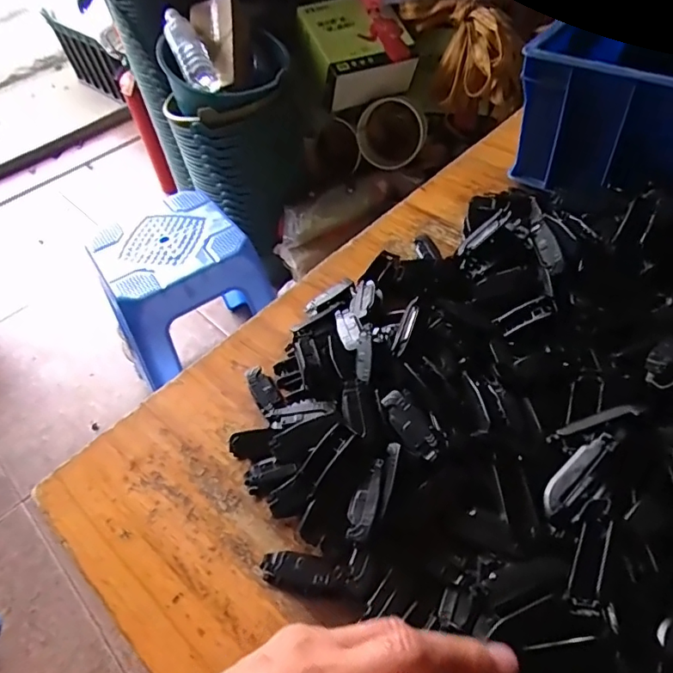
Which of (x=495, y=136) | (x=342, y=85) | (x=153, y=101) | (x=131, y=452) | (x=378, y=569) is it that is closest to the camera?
(x=378, y=569)

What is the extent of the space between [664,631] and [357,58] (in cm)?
126.8

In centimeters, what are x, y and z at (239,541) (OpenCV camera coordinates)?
(-6.0, 12.6, 32.0)

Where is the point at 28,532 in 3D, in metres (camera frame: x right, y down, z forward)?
(-0.651, 0.415, 1.098)

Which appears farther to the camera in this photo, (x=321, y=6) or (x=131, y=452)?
(x=321, y=6)

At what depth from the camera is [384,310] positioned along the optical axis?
401mm

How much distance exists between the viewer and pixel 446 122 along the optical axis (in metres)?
1.339

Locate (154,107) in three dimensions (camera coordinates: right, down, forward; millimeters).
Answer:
(-508, -637, 1450)

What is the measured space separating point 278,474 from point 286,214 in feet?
3.487

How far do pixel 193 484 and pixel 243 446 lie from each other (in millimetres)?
41

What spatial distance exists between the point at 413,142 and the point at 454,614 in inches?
52.47

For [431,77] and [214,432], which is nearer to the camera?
[214,432]

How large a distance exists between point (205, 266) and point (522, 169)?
2.027ft

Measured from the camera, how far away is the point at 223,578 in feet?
1.009

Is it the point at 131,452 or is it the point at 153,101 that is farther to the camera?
the point at 153,101

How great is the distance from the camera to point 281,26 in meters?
1.241

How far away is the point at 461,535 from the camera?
0.947ft

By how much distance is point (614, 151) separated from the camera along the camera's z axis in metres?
0.434

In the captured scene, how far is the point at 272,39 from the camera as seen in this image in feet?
3.764

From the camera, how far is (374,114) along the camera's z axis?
136.5 centimetres

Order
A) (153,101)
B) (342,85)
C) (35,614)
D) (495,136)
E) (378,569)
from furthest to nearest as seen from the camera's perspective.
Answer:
(153,101) > (342,85) > (35,614) > (495,136) > (378,569)

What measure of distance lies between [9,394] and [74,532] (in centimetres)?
118.6

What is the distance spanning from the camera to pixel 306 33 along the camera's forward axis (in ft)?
4.165
